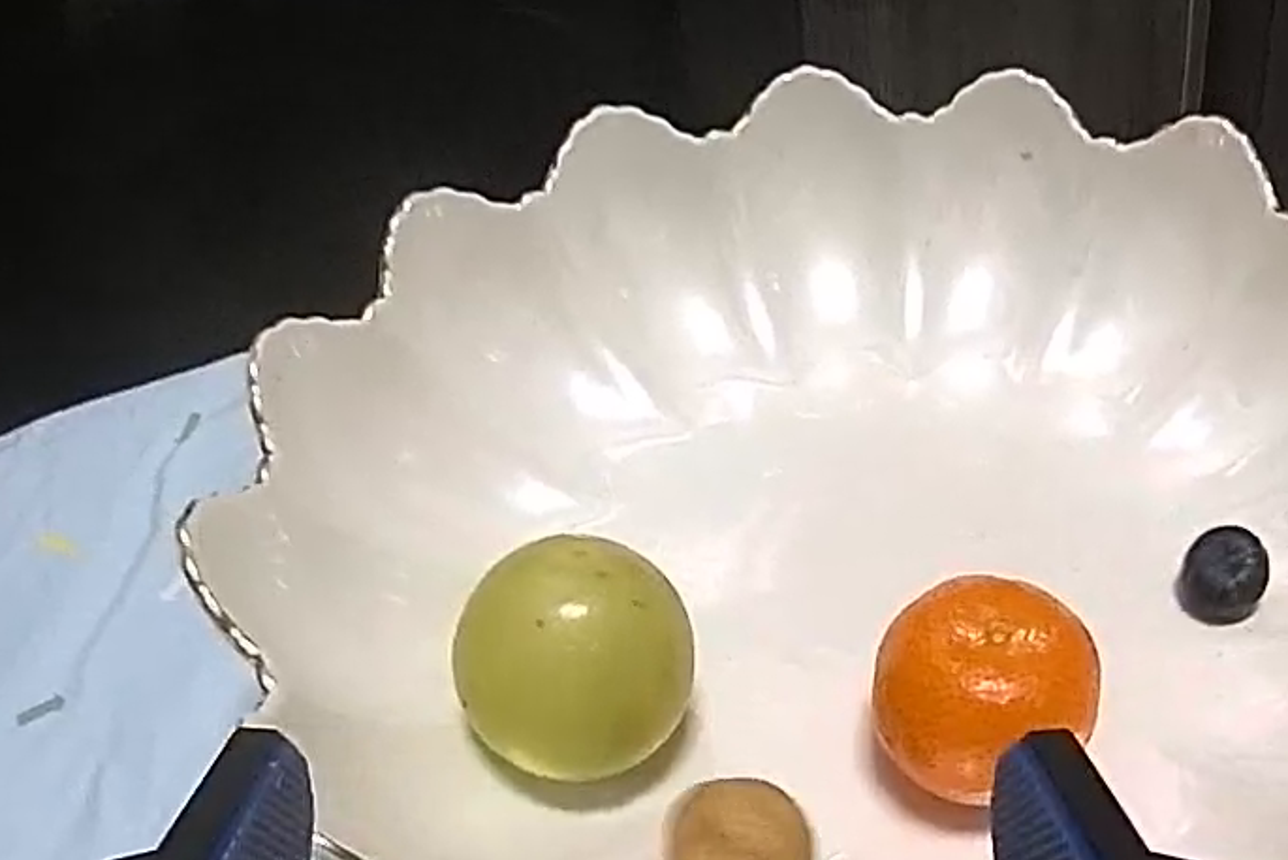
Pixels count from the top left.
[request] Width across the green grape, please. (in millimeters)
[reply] 46 mm
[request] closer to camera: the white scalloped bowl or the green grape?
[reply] the green grape
